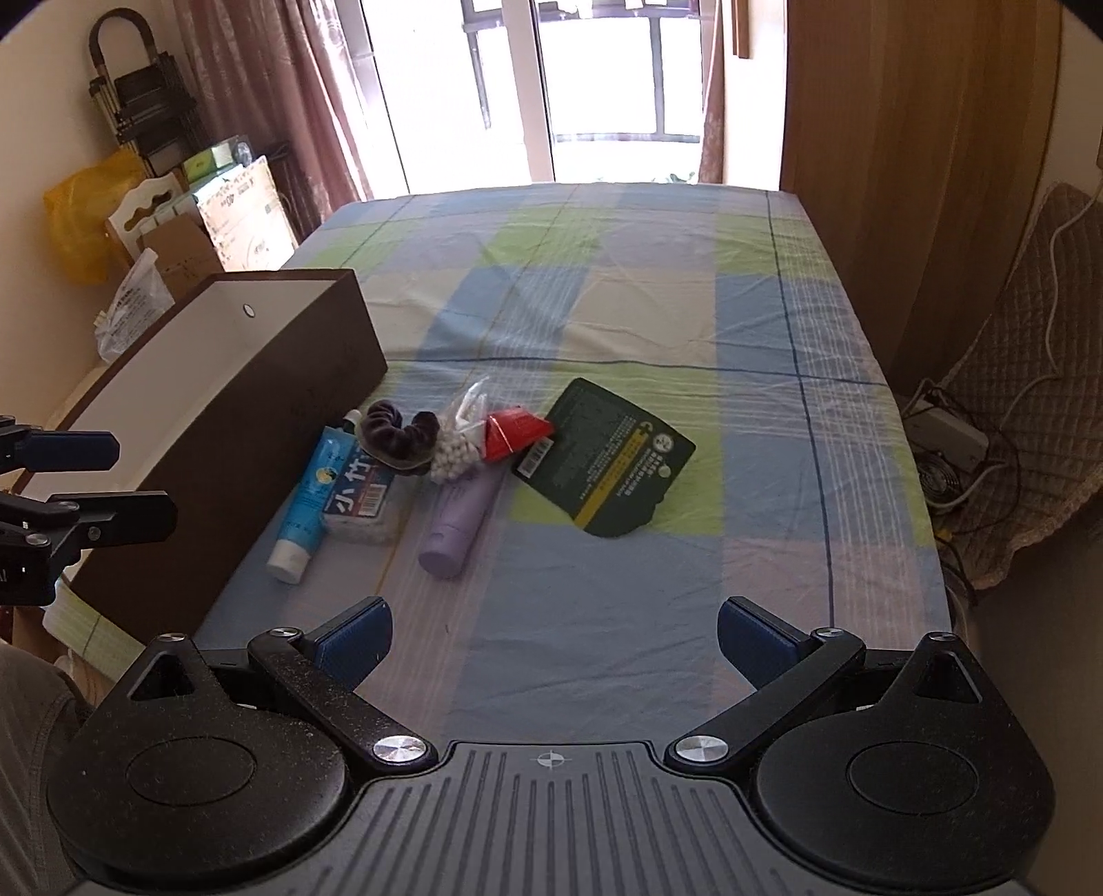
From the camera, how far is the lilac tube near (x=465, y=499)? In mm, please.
about 348 millimetres
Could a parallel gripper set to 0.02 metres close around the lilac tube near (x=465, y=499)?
nope
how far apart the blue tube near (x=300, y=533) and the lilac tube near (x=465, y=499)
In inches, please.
about 5.0 inches
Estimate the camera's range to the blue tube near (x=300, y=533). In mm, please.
about 345 millimetres
